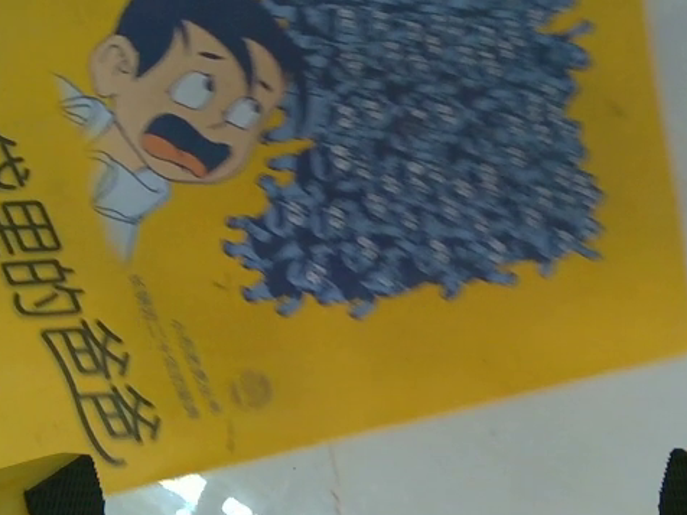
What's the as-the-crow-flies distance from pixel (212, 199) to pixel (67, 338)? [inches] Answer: 1.8
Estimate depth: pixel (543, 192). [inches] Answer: 5.0
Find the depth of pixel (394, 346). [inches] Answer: 5.1
